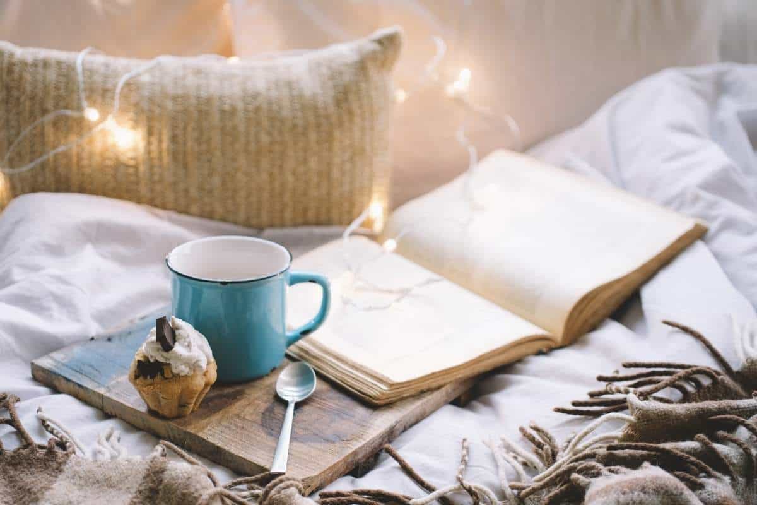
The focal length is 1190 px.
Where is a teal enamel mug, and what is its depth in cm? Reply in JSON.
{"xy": [240, 301], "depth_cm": 76.9}
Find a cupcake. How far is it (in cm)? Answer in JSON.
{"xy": [173, 368], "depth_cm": 72.8}
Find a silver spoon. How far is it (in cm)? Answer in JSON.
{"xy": [291, 394], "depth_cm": 77.9}
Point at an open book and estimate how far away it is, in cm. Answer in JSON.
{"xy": [483, 278], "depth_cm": 94.8}
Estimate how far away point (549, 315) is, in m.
0.898
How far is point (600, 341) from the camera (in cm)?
88.7
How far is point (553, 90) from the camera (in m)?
1.180
